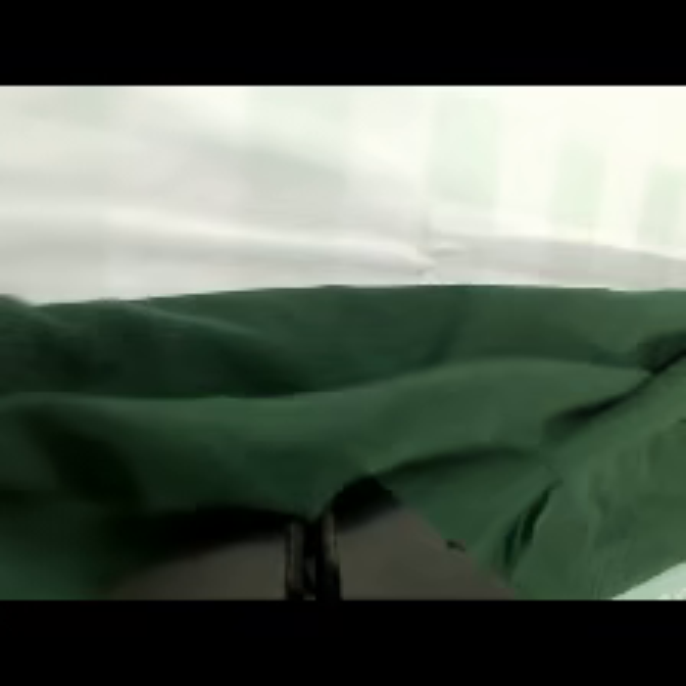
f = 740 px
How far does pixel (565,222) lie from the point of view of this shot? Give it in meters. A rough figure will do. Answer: 0.32 m.
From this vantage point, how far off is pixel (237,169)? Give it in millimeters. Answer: 212 mm.
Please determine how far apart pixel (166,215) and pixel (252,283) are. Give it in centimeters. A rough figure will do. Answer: 3 cm.
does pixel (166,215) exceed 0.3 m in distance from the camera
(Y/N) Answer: N.
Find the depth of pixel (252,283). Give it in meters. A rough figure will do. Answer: 0.22 m.
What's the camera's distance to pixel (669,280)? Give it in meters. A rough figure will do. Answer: 0.38 m.
